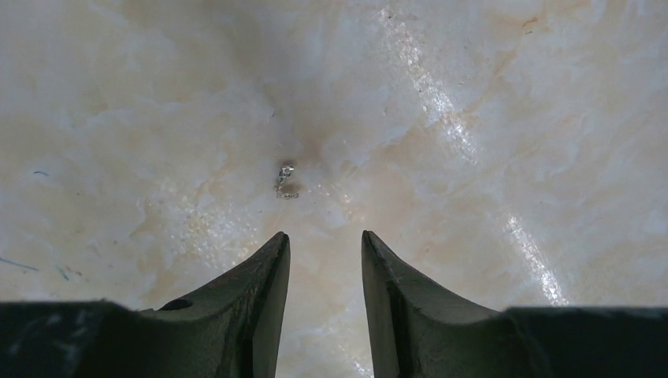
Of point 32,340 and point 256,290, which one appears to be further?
point 256,290

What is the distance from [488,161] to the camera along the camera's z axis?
0.576 ft

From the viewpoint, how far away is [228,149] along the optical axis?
169 mm

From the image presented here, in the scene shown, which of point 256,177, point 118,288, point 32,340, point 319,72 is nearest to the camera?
point 32,340

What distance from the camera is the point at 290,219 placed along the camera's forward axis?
18.8 centimetres

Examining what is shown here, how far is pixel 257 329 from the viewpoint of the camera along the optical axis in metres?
0.080

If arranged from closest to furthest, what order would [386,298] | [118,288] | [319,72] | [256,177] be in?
[386,298], [319,72], [256,177], [118,288]

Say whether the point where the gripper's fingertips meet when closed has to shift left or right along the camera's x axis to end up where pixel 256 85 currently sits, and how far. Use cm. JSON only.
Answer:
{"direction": "left", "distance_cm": 3.2}

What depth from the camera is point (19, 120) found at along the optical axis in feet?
0.526

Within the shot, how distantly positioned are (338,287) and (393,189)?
0.236ft

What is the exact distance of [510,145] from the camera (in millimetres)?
172

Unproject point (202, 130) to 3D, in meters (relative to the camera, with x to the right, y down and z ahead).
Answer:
(-0.064, -0.030, 0.165)

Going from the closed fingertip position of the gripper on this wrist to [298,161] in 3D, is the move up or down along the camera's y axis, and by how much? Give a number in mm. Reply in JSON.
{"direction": "up", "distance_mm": 35}

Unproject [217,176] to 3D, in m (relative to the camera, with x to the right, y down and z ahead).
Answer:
(-0.060, -0.008, 0.175)

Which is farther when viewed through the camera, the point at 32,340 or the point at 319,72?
the point at 319,72

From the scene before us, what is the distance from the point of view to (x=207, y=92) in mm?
157

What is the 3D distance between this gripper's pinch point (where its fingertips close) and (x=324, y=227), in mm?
41

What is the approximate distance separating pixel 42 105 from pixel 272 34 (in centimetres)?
11.4

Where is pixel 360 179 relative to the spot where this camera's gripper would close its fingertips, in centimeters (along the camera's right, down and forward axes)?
(1.8, -2.7, 3.0)

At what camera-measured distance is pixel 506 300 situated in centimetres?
21.8

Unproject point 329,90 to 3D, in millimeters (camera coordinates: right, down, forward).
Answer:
(-2, -47, 159)

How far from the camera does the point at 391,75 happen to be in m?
0.156

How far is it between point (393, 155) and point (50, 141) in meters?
0.170

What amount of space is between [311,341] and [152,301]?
0.105 m

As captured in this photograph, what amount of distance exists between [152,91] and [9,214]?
111 millimetres

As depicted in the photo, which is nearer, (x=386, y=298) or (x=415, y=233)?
(x=386, y=298)

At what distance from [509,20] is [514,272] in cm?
14.2
